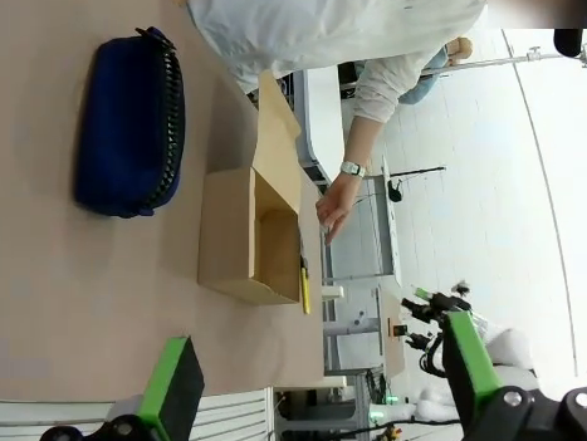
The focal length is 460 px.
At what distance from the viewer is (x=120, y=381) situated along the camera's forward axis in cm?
47.2

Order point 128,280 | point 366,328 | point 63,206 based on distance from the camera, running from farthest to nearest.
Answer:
point 366,328 > point 128,280 > point 63,206

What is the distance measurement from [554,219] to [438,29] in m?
3.731

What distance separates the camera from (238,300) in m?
0.801

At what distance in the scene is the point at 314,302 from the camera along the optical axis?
1.272 meters

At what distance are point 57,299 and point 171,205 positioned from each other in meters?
0.254

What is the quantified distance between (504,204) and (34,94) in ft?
14.156

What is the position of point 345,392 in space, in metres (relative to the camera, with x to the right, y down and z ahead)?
(0.317, 1.088, 2.725)

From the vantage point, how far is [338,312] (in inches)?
161.65

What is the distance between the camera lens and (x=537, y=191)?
395.8 cm

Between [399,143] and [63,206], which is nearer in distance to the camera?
[63,206]

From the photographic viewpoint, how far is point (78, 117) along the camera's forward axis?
1.482ft

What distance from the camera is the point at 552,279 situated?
145.92 inches

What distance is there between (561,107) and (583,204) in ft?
3.440

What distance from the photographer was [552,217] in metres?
3.844

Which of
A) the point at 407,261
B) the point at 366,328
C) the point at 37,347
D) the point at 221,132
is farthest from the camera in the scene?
the point at 407,261

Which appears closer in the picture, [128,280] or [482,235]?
[128,280]

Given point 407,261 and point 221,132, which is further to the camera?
point 407,261

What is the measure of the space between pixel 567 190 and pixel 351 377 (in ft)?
9.330

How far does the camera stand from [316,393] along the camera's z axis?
2.665m

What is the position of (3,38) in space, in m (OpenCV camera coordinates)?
(-0.276, -0.168, 0.344)

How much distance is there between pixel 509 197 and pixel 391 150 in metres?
1.300

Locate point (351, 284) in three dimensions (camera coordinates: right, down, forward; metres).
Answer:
(0.525, 0.587, 4.108)
